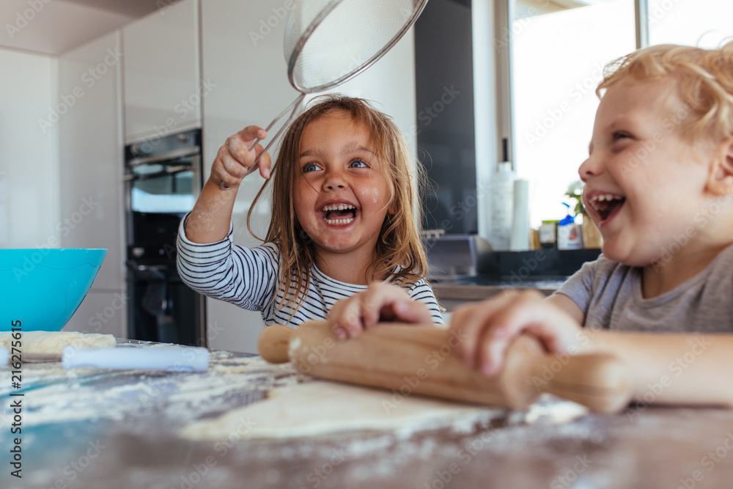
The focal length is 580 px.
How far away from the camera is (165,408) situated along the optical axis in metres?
0.44

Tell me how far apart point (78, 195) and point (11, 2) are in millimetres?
1026

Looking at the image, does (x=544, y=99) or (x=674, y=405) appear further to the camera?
(x=544, y=99)

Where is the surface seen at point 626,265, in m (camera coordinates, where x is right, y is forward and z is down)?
(0.34, 0.76, 0.03)

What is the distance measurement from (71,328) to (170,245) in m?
1.10

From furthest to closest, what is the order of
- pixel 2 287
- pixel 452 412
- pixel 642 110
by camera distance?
pixel 2 287 → pixel 642 110 → pixel 452 412

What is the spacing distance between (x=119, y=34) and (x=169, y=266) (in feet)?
4.13

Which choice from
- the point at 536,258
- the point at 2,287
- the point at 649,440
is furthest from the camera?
the point at 536,258

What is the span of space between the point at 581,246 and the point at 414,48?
3.26 ft

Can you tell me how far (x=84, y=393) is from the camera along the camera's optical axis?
0.51 metres

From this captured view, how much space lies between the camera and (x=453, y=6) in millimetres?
2254

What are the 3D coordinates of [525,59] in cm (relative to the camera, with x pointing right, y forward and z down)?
(64, 231, -74)

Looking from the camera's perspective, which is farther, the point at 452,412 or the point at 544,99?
the point at 544,99

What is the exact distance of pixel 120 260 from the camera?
2.94 m

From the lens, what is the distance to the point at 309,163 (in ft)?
3.73

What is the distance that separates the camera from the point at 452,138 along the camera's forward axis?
7.46 feet

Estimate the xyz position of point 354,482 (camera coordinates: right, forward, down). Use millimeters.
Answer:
(-6, 288, 118)

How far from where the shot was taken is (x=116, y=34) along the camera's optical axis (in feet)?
9.60

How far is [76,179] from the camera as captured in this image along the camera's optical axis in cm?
329

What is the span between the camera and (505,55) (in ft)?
7.71

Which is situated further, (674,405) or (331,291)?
(331,291)

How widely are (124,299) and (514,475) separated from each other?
2.87 meters

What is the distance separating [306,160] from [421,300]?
14.0 inches
